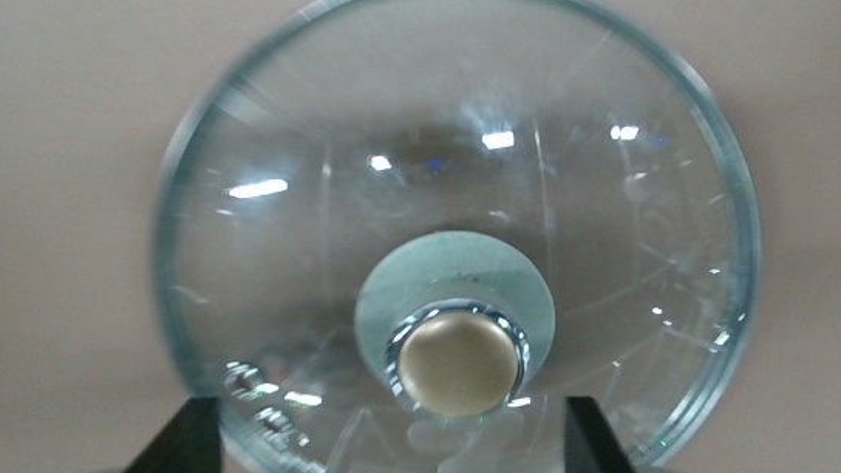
The in-plane displacement between the gripper axis and the copper-coloured knob seen at 461,367 amounts to 2cm to the right and 1cm up.
